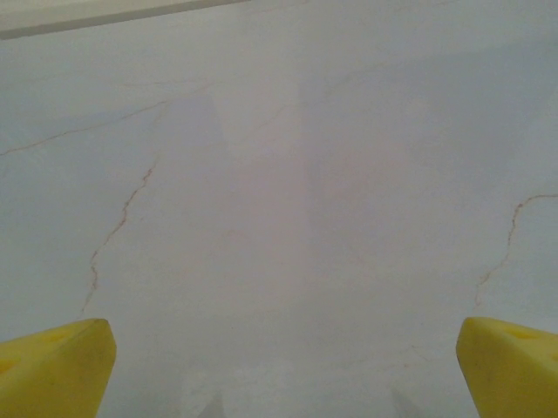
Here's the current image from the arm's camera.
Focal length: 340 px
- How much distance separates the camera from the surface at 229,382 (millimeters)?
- approx. 138 mm
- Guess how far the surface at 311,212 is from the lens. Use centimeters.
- approx. 18.4 cm
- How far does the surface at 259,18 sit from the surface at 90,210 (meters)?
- approx. 0.236 m
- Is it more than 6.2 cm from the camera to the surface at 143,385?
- yes
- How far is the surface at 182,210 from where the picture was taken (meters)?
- approx. 0.193 m
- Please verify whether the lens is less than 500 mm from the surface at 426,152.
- yes
